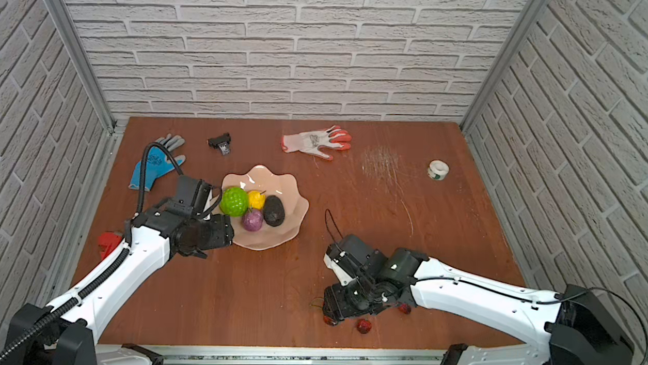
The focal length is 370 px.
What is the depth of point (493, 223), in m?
1.02
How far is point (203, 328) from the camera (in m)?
0.83
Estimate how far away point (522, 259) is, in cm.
101.6
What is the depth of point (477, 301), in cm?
50.7
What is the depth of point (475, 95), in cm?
119.6
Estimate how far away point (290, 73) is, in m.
1.15
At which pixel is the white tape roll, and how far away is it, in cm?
(438, 170), 110.2 cm
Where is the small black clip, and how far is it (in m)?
(223, 143), 1.165 m
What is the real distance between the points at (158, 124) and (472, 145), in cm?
106.2
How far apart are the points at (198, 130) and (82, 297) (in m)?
0.82
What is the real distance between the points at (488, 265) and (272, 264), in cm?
54.5
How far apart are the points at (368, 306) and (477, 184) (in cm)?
63.4
